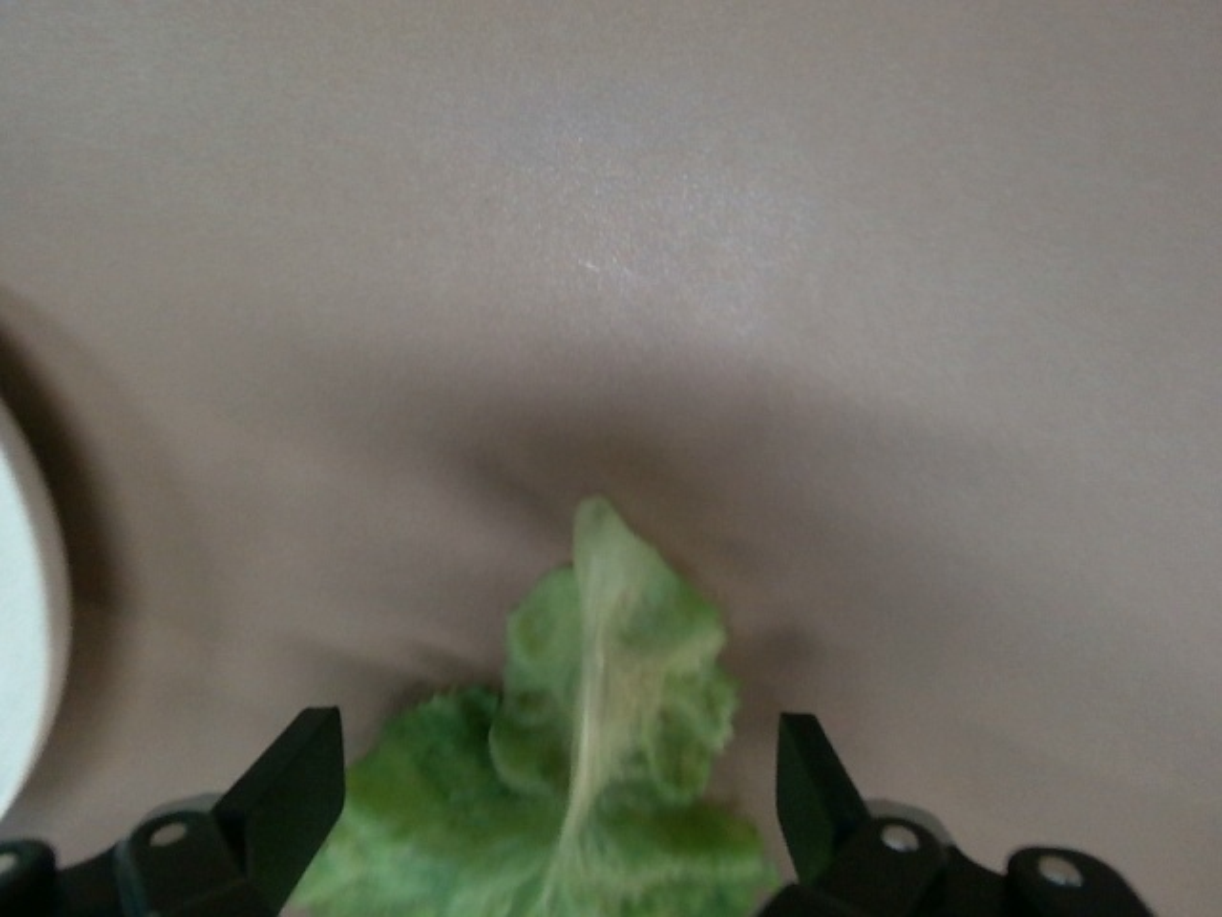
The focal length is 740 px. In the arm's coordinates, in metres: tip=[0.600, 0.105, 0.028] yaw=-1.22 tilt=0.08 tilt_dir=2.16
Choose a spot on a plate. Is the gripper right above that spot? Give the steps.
Plate: pixel (35, 621)
Where the gripper would land: (573, 707)
Offset right in the picture ≈ -0.131 m
Offset up in the picture ≈ 0.020 m
Picture right, in the arm's axes = (cos(yaw), sin(yaw)) = (cos(-1.22), sin(-1.22)) = (0.344, -0.939)
Picture up, in the arm's axes = (-sin(yaw), cos(yaw)) = (0.939, 0.344)
Move = offset right × picture right + offset up × picture up = -0.131 × (0.344, -0.939) + 0.020 × (0.939, 0.344) = (-0.026, 0.130) m
Target = tip + move = (0.600, 0.105) + (-0.026, 0.130) = (0.574, 0.235) m
Length of the move = √((-0.026)² + 0.130²) = 0.133 m
Lined up (within 0.02 m)? 0.133 ≥ 0.02, so no
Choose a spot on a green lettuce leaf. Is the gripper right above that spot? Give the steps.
Green lettuce leaf: pixel (545, 797)
Where the gripper would land: (573, 707)
Offset right in the picture ≈ -0.008 m
Offset up in the picture ≈ -0.028 m
Picture right, in the arm's axes = (cos(yaw), sin(yaw)) = (cos(-1.22), sin(-1.22)) = (0.344, -0.939)
Picture up, in the arm's axes = (-sin(yaw), cos(yaw)) = (0.939, 0.344)
Move = offset right × picture right + offset up × picture up = -0.008 × (0.344, -0.939) + (-0.028) × (0.939, 0.344) = (-0.029, -0.002) m
Target = tip + move = (0.600, 0.105) + (-0.029, -0.002) = (0.571, 0.103) m
Length of the move = √((-0.029)² + (-0.002)²) = 0.029 m
Lined up (within 0.02 m)? 0.029 ≥ 0.02, so no
